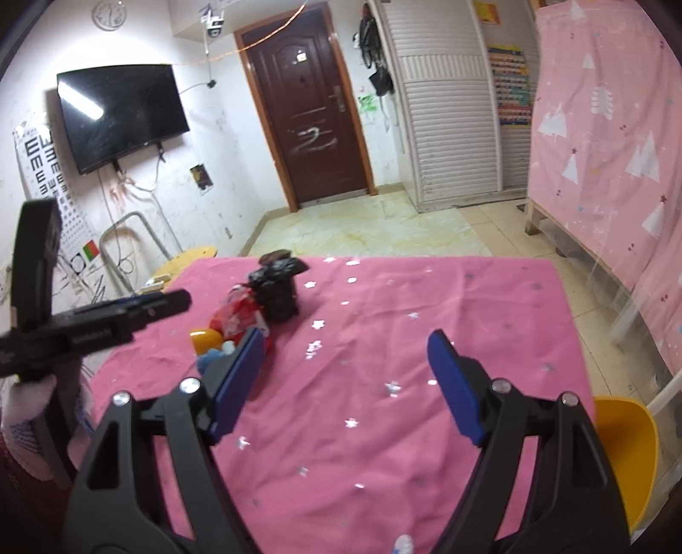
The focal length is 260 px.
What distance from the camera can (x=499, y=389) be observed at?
67mm

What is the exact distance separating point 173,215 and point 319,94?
166.8 cm

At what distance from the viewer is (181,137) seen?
136.7 cm

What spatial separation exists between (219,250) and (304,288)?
1691mm

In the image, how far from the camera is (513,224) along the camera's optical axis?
1.567 metres

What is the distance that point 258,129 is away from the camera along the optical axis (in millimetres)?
2163

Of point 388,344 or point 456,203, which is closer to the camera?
point 388,344

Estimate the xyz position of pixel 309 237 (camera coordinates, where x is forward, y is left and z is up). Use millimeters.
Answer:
(2112, 294, 259)

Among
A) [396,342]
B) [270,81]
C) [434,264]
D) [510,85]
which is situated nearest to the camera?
[396,342]

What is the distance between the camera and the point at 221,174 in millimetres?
1905

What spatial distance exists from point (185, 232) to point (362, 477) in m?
1.645

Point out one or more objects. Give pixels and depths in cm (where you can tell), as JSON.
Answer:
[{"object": "yellow bin", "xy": [624, 451]}, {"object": "orange cup", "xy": [206, 339], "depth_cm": 22.5}]

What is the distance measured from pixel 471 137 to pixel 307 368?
6.575ft

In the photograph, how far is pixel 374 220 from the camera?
2.079 meters

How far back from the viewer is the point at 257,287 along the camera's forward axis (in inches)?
10.13

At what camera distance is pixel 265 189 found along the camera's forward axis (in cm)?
253.1

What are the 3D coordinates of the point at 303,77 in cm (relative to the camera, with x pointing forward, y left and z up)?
(191.9, 38.7, 175.3)

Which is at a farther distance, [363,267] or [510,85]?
[510,85]
